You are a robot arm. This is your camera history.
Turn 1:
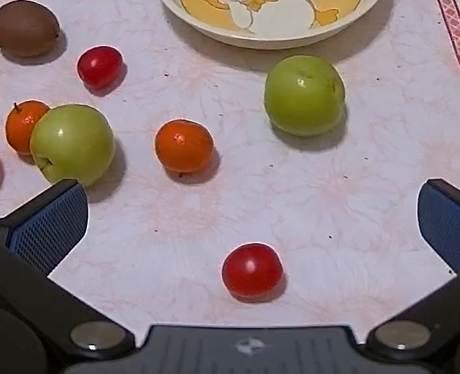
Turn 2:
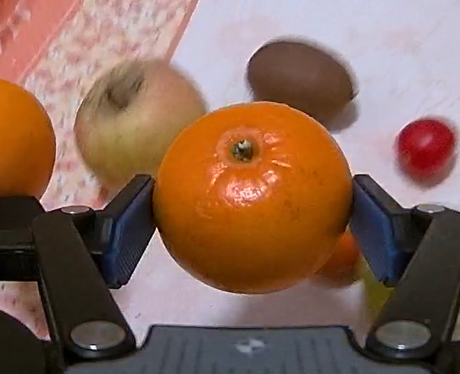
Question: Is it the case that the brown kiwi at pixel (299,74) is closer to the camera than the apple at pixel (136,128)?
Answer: no

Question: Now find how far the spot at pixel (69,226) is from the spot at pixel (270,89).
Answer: That's roughly 20.8cm.

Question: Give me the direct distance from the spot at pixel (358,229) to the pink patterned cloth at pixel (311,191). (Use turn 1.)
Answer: Around 3.9cm.

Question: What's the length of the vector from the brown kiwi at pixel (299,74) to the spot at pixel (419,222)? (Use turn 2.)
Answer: roughly 18.9cm

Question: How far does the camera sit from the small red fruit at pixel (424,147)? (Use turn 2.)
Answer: Roughly 24.9cm.

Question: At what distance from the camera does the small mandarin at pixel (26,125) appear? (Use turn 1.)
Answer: 33.7cm or so.

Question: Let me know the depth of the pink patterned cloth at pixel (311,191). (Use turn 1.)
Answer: Estimated at 33.4cm.

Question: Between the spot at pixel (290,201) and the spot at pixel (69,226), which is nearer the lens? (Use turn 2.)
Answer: The nearer one is the spot at pixel (69,226).

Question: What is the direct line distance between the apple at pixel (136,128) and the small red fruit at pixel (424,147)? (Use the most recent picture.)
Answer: About 14.2cm apart.

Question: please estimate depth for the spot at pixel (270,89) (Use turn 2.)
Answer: Close to 28.7cm.

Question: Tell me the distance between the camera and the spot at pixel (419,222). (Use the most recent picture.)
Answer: Its depth is about 10.4cm.

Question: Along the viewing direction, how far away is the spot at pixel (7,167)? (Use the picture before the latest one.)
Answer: I'd say 35.6cm.

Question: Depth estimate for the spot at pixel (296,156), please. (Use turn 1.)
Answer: Roughly 34.7cm.

